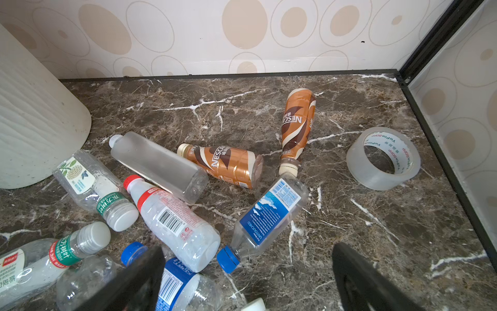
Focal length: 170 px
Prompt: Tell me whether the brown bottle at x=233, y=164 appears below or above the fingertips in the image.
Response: above

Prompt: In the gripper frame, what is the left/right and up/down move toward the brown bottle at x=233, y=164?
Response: 2.0cm to the left, then 5.3cm down

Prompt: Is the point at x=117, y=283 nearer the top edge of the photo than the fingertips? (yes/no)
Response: no

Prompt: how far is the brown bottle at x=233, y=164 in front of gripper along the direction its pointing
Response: 18.1cm

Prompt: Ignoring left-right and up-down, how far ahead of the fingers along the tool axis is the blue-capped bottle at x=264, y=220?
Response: 11.6cm

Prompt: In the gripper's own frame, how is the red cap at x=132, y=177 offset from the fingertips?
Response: 20.7cm to the left, then 9.0cm down, then 20.3cm forward

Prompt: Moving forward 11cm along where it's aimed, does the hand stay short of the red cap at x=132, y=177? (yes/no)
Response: yes

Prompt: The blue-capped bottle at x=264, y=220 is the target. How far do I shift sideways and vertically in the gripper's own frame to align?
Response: 2.6cm to the right, then 10.1cm down

